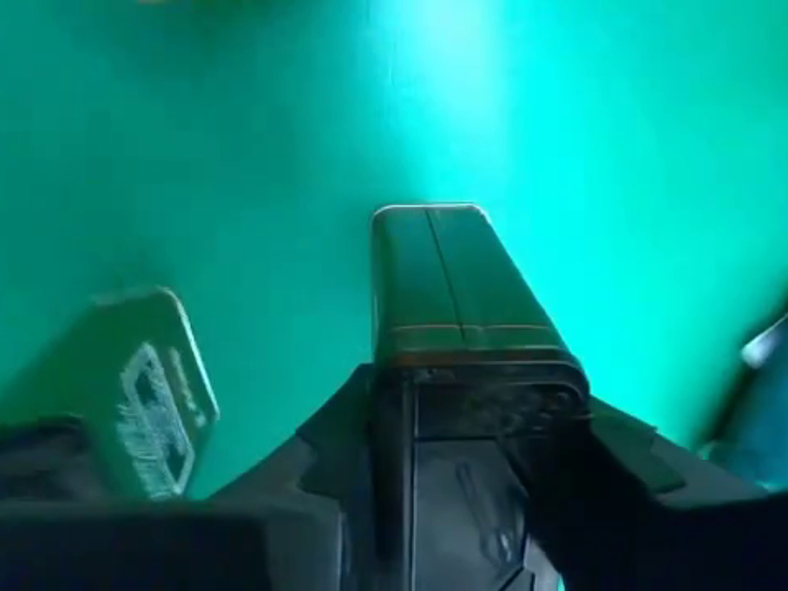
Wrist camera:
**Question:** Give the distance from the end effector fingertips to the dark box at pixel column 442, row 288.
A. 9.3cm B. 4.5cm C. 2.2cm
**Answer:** C

